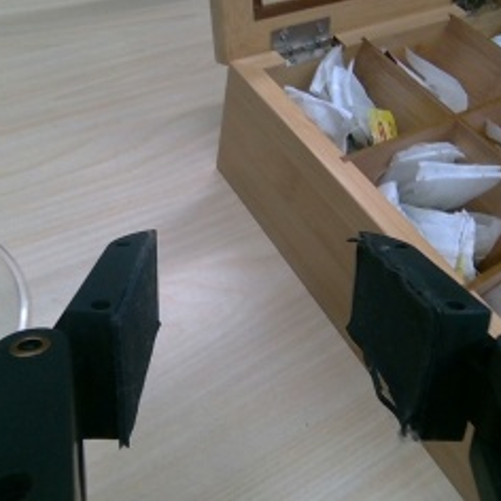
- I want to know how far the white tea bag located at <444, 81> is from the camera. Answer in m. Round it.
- around 0.26 m
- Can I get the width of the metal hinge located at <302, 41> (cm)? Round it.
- around 2 cm
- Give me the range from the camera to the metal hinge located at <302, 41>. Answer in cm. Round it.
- around 24 cm
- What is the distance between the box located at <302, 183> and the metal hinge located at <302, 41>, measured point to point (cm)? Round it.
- around 9 cm
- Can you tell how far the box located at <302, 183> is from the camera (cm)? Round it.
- around 21 cm
